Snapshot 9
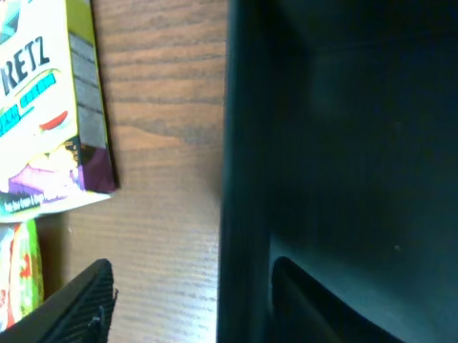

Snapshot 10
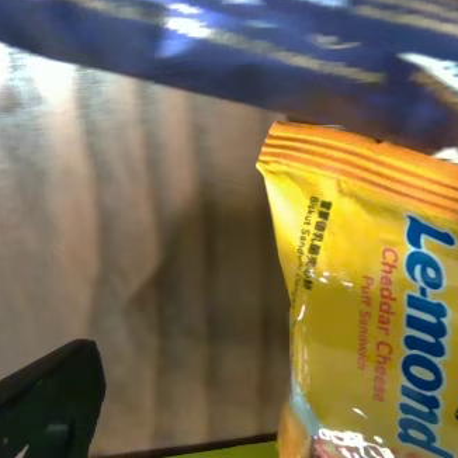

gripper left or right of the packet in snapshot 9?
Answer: right
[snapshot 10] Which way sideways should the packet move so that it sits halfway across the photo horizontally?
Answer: left
